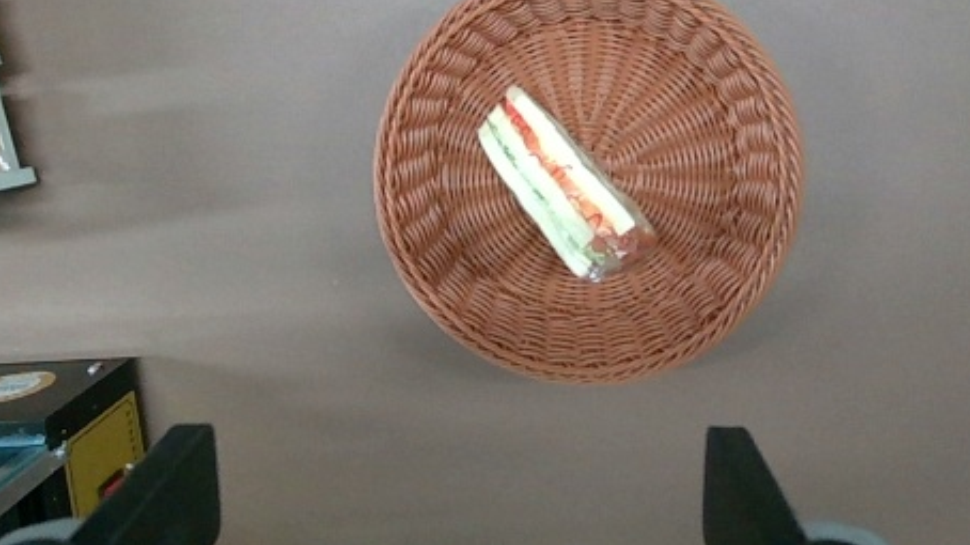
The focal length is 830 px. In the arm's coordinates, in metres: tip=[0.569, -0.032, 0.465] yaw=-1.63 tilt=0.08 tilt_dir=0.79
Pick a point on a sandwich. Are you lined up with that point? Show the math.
Sandwich: pixel (562, 184)
Spot straight below the gripper: (543, 190)
Error right in the image ≈ 0.013 m
Error up in the image ≈ 0.004 m
Image right, in the arm's axes = (cos(yaw), sin(yaw)) = (cos(-1.63), sin(-1.63)) = (-0.059, -0.998)
Image up, in the arm's axes = (-sin(yaw), cos(yaw)) = (0.998, -0.059)
Move = error right × image right + error up × image up = 0.013 × (-0.059, -0.998) + 0.004 × (0.998, -0.059) = (0.003, -0.013) m
New position = tip + move = (0.569, -0.032) + (0.003, -0.013) = (0.572, -0.045) m
Distance to move = √(0.003² + (-0.013)²) = 0.013 m
Lined up (within 0.02 m)? 0.013 < 0.02, so yes
